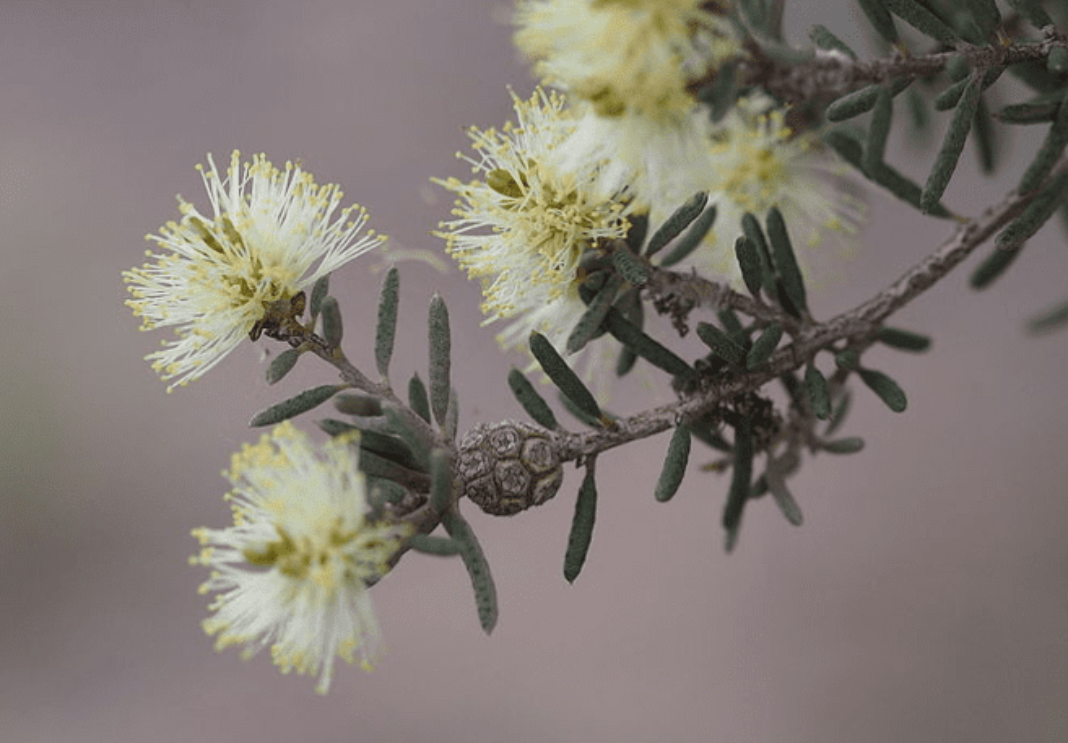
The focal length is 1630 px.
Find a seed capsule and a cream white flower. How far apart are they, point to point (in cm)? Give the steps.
Seed capsule: pixel (509, 467), depth ≈ 12.4 cm
Cream white flower: pixel (298, 556), depth ≈ 11.5 cm
Difference across the image ≈ 1.6 cm
Depth difference = 12.4 - 11.5 = 0.9 cm
Total distance = √(difference across the image² + depth difference²) = √(1.6² + 0.9²) = 1.8 cm
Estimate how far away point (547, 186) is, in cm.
12.8
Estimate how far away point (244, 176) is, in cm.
13.2
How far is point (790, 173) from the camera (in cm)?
15.6
